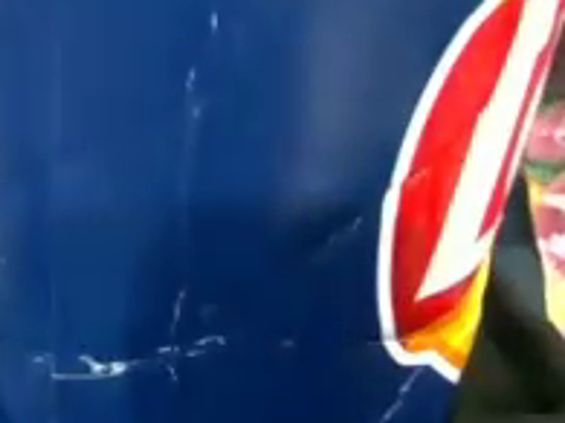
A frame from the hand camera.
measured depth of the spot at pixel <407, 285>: 66 millimeters
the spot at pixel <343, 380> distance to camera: 68 millimeters
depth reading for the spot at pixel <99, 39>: 52 millimeters
